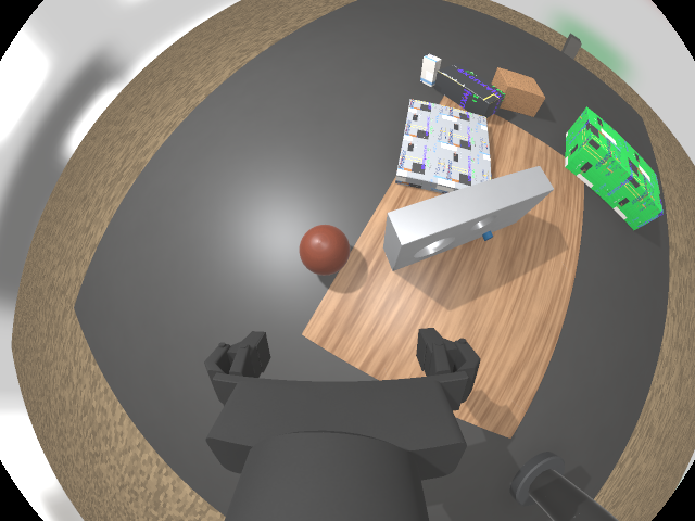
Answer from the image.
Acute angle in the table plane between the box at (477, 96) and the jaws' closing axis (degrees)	53 deg
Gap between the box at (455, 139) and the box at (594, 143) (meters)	0.174 m
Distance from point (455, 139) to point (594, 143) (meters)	0.250 m
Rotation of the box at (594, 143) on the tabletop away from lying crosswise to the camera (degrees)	31 deg
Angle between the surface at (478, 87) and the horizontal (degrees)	1 deg
